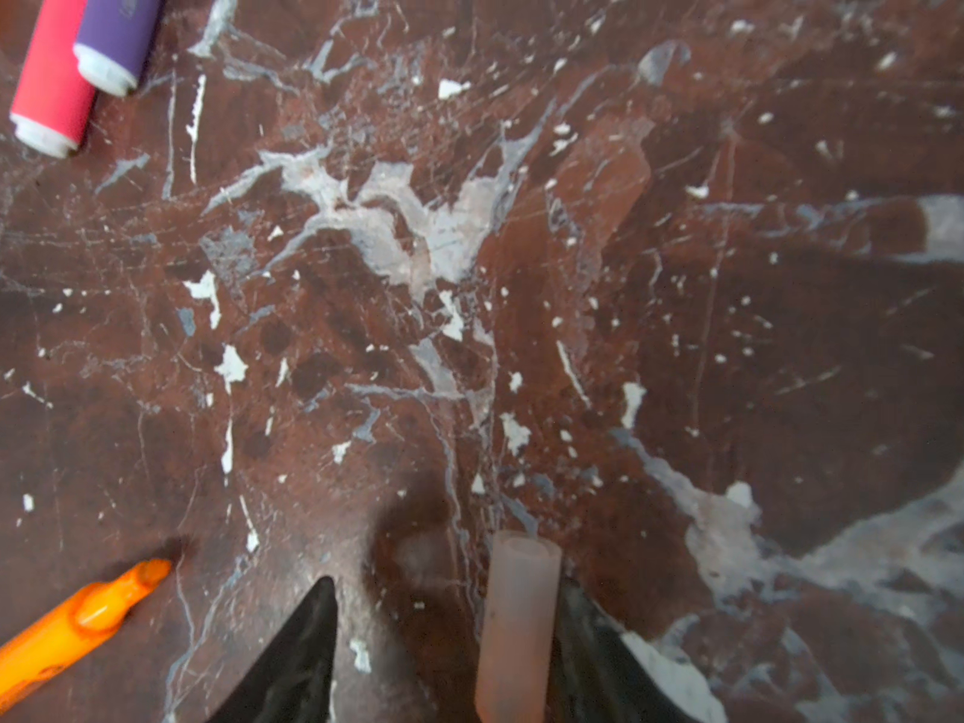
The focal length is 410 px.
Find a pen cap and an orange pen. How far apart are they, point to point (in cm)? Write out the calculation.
Pen cap: at (516, 613), depth ≈ 9.2 cm
Orange pen: at (87, 619), depth ≈ 10.9 cm
Offset across the image ≈ 11.3 cm
Depth offset = 10.9 - 9.2 = 1.7 cm
Distance = sqrt(offset across the image^2 + depth offset^2) = sqrt(11.3^2 + 1.7^2) = 11.4 cm
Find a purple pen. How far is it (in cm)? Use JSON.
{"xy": [111, 49], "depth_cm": 12.0}
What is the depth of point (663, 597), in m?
0.093
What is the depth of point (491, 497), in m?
0.102
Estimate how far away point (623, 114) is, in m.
0.101
